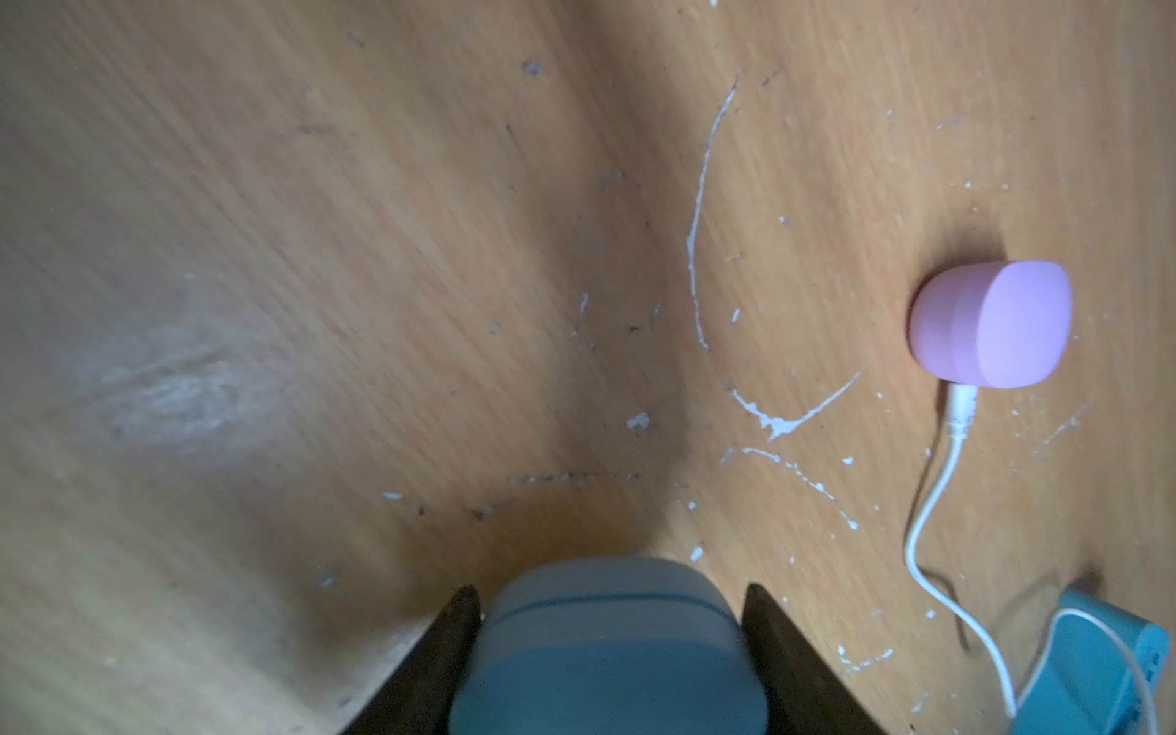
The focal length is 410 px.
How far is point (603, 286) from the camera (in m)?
0.10
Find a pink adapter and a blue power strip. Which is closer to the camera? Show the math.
Pink adapter: pixel (990, 312), depth ≈ 12.9 cm
Blue power strip: pixel (1084, 700), depth ≈ 21.2 cm
Comparison: 12.9 < 21.2
Answer: pink adapter
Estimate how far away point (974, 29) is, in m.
0.15
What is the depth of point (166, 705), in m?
0.08
